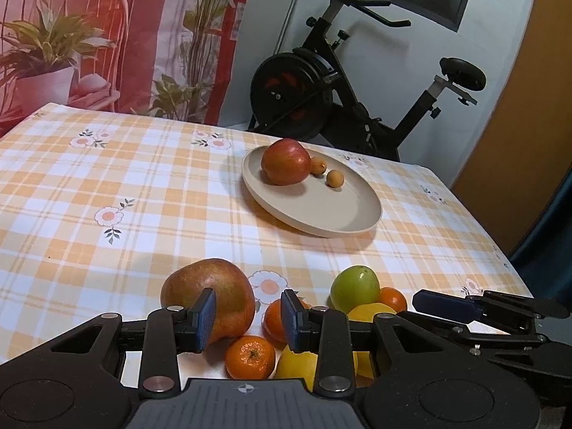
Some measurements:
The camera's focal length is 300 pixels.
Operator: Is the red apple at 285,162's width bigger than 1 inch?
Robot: Yep
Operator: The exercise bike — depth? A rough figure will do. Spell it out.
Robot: Forty-eight inches
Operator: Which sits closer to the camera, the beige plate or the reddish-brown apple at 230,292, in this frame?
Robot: The reddish-brown apple
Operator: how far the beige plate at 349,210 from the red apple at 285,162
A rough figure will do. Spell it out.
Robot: Four inches
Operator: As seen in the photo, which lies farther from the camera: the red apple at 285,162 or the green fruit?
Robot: The red apple
